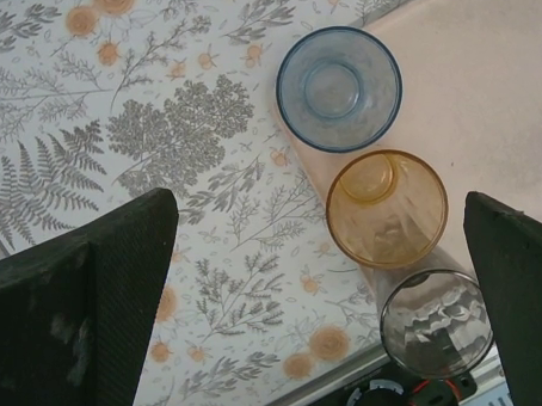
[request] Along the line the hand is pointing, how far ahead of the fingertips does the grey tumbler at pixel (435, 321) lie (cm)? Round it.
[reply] approx. 4 centimeters
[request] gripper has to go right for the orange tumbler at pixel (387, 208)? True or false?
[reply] true
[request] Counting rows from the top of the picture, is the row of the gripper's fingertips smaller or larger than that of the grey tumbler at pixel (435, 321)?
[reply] smaller
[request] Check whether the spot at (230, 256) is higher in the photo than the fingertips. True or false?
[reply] false
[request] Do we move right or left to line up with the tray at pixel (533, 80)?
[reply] right
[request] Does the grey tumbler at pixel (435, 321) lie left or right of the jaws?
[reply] right
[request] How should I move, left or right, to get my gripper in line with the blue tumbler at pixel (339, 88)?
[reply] right
